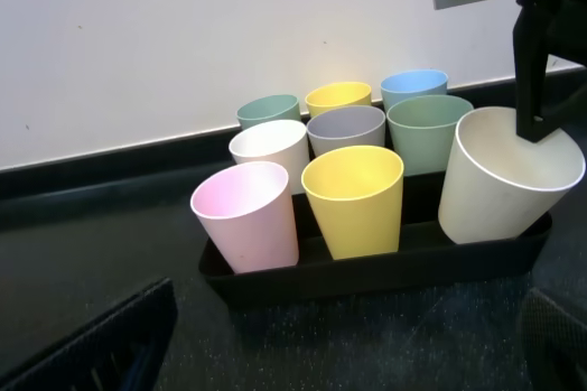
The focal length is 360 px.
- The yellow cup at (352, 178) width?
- 0.063 meters wide.
